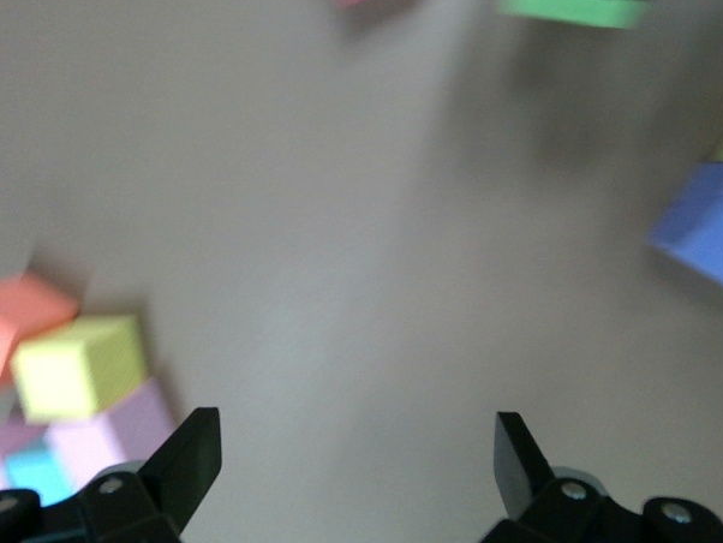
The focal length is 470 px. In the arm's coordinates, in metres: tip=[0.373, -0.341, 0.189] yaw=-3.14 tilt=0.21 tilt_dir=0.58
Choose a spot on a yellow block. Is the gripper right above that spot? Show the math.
Yellow block: pixel (73, 371)
Where the gripper would land: (419, 289)
Offset right in the image ≈ -0.259 m
Offset up in the image ≈ -0.057 m
Image right, in the arm's axes = (cos(yaw), sin(yaw)) = (cos(-3.14), sin(-3.14)) = (-1.000, -0.002)
Image up, in the arm's axes = (-sin(yaw), cos(yaw)) = (0.002, -1.000)
Move = offset right · image right + offset up · image up = -0.259 · (-1.000, -0.002) + (-0.057) · (0.002, -1.000) = (0.259, 0.058) m
Goal = tip + move = (0.373, -0.341) + (0.259, 0.058) = (0.632, -0.283) m
Length of the move = √(0.259² + 0.058²) = 0.265 m
Lined up (within 0.02 m)? 0.265 ≥ 0.02, so no
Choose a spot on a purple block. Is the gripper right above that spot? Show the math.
Purple block: pixel (129, 431)
Where the gripper would land: (419, 289)
Offset right in the image ≈ -0.233 m
Offset up in the image ≈ -0.116 m
Image right, in the arm's axes = (cos(yaw), sin(yaw)) = (cos(-3.14), sin(-3.14)) = (-1.000, -0.002)
Image up, in the arm's axes = (-sin(yaw), cos(yaw)) = (0.002, -1.000)
Move = offset right · image right + offset up · image up = -0.233 · (-1.000, -0.002) + (-0.116) · (0.002, -1.000) = (0.233, 0.116) m
Goal = tip + move = (0.373, -0.341) + (0.233, 0.116) = (0.606, -0.225) m
Length of the move = √(0.233² + 0.116²) = 0.260 m
Lined up (within 0.02 m)? 0.260 ≥ 0.02, so no
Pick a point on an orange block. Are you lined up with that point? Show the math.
Orange block: pixel (33, 308)
Where the gripper would land: (419, 289)
Offset right in the image ≈ -0.320 m
Offset up in the image ≈ -0.016 m
Image right, in the arm's axes = (cos(yaw), sin(yaw)) = (cos(-3.14), sin(-3.14)) = (-1.000, -0.002)
Image up, in the arm's axes = (-sin(yaw), cos(yaw)) = (0.002, -1.000)
Move = offset right · image right + offset up · image up = -0.320 · (-1.000, -0.002) + (-0.016) · (0.002, -1.000) = (0.320, 0.017) m
Goal = tip + move = (0.373, -0.341) + (0.320, 0.017) = (0.693, -0.324) m
Length of the move = √(0.320² + 0.017²) = 0.320 m
Lined up (within 0.02 m)? 0.320 ≥ 0.02, so no
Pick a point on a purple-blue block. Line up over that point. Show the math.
Purple-blue block: pixel (713, 227)
Where the gripper would land: (419, 289)
Offset right in the image ≈ 0.173 m
Offset up in the image ≈ 0.056 m
Image right, in the arm's axes = (cos(yaw), sin(yaw)) = (cos(-3.14), sin(-3.14)) = (-1.000, -0.002)
Image up, in the arm's axes = (-sin(yaw), cos(yaw)) = (0.002, -1.000)
Move = offset right · image right + offset up · image up = 0.173 · (-1.000, -0.002) + 0.056 · (0.002, -1.000) = (-0.173, -0.056) m
Goal = tip + move = (0.373, -0.341) + (-0.173, -0.056) = (0.200, -0.397) m
Length of the move = √((-0.173)² + (-0.056)²) = 0.182 m
Lined up before moving (within 0.02 m)? 0.182 ≥ 0.02, so no
